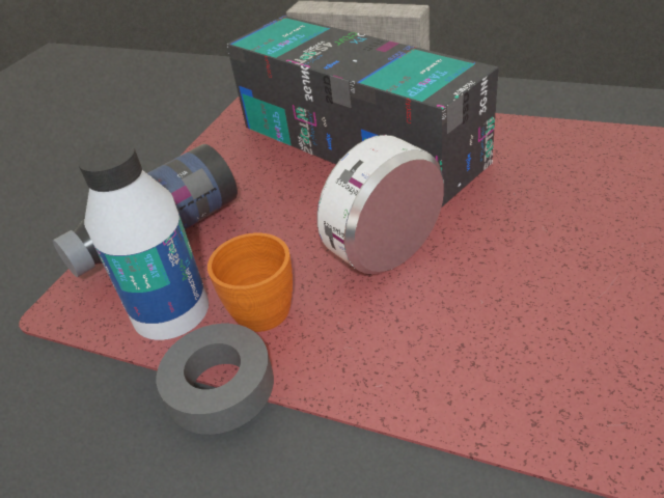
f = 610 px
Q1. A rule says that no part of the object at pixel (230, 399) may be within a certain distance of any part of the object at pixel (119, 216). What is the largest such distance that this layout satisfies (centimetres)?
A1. 2.0 centimeters

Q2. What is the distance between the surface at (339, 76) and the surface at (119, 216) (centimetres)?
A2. 20.3 centimeters

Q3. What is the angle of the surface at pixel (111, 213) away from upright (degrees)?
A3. 27°

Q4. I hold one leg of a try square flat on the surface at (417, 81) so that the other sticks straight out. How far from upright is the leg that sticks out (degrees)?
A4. 0°

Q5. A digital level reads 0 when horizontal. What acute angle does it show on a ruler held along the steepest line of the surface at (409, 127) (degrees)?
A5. 90°

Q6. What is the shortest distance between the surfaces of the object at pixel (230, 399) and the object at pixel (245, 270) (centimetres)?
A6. 0.6 centimeters

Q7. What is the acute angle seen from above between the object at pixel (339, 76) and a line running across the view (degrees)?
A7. 42°

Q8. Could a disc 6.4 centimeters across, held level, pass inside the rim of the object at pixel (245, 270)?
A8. no

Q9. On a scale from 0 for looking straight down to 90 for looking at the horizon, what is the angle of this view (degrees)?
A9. 49°

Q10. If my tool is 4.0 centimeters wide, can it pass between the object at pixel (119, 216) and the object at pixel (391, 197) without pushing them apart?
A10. yes

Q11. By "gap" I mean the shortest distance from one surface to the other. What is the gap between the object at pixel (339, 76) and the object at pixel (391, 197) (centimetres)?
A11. 2.0 centimeters

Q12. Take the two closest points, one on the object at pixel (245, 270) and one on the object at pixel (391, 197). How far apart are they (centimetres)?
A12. 2.4 centimeters

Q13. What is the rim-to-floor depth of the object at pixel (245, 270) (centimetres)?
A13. 3.7 centimeters

